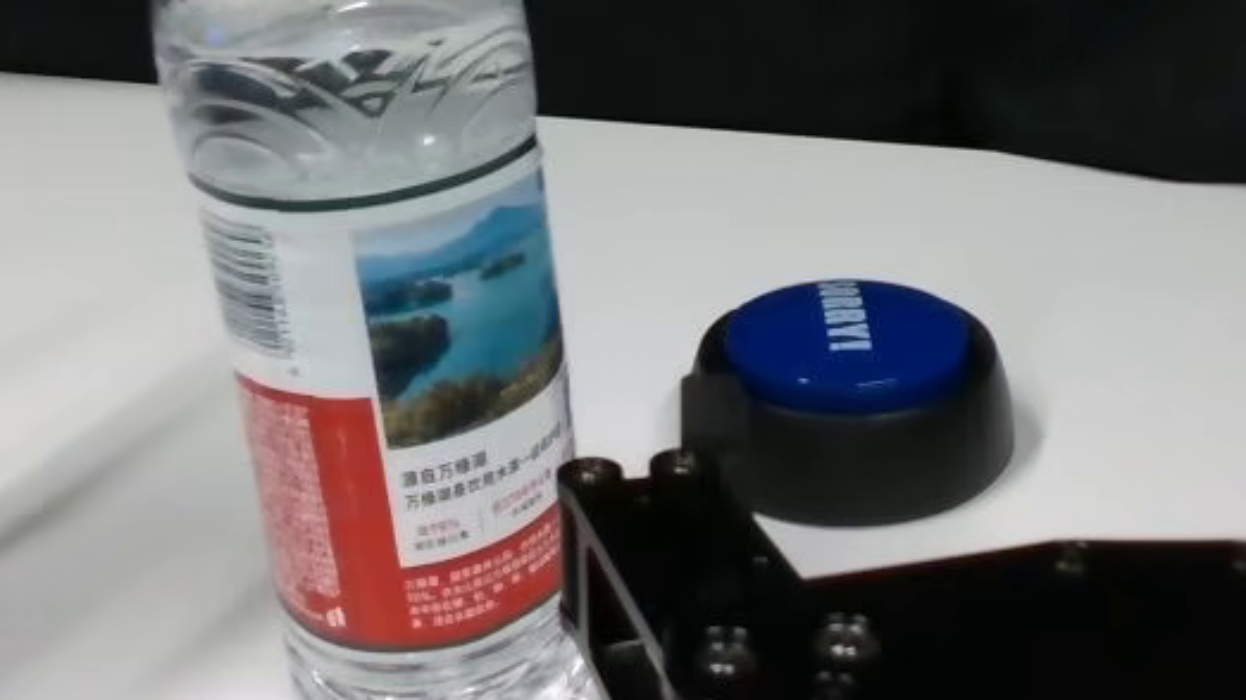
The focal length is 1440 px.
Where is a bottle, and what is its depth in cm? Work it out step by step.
Pixel: (344, 46)
Opposite edges: (195, 186), (534, 150)
Span in the image = √((534 − 195)² + (186 − 150)²) = 341 px
Actual span ≈ 5.7 cm
Depth = focal length × actual span / span in the image = 1440 × 5.7 / 341 = 24.1 cm
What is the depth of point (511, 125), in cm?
24.6
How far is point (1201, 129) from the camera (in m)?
0.551
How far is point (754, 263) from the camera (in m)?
0.515
